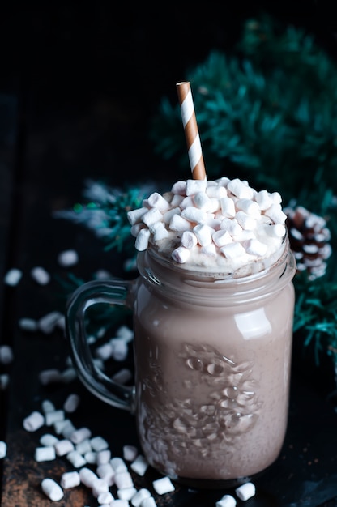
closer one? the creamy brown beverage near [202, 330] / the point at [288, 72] I'd say the creamy brown beverage near [202, 330].
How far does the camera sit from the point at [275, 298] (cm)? 60.0 cm, roughly.
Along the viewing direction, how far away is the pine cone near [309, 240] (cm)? 68.4 cm, roughly.
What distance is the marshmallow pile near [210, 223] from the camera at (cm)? About 58.0 cm from the camera.
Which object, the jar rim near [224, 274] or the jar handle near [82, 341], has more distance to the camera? The jar handle is further away.
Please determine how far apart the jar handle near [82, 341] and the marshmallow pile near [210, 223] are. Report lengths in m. Around 0.119 m.
